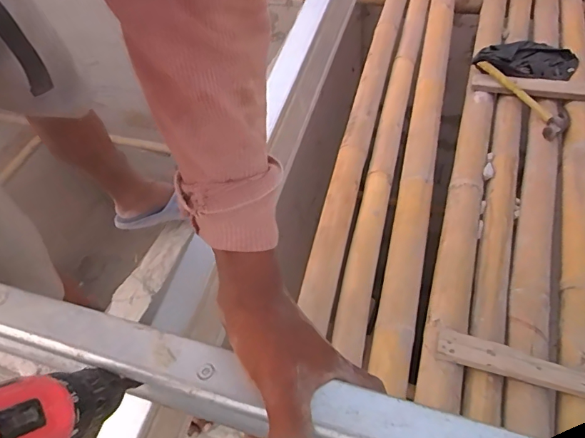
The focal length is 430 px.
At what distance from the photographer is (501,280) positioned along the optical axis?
809mm

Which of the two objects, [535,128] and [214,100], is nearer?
[214,100]

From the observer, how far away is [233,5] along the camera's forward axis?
250 millimetres

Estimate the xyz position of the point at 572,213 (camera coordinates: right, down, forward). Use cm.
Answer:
(61.2, -1.2, 89.2)

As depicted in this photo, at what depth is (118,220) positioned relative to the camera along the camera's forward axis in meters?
1.027

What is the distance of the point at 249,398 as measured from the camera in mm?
274

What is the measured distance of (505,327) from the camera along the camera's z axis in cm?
75.0

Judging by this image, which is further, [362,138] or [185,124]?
[362,138]

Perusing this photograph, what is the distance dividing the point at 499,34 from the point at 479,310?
0.919 meters

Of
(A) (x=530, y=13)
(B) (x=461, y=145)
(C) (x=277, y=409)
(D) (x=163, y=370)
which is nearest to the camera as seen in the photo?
(C) (x=277, y=409)

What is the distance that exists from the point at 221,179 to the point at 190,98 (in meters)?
0.051

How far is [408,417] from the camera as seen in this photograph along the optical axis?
0.255 meters

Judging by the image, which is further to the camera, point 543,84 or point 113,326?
point 543,84

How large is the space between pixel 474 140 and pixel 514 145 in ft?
0.315

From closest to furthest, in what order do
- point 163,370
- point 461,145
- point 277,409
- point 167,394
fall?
point 277,409
point 163,370
point 167,394
point 461,145

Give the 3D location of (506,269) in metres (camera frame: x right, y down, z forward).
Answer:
(0.424, 0.101, 0.819)

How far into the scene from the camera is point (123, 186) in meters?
0.894

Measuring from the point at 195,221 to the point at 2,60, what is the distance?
0.406 m

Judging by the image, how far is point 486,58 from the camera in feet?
3.543

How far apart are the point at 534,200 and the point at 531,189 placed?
30 millimetres

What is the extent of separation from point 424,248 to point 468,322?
0.182 m

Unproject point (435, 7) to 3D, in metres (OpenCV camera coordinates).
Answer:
(0.461, -0.683, 1.345)

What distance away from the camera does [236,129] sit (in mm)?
266
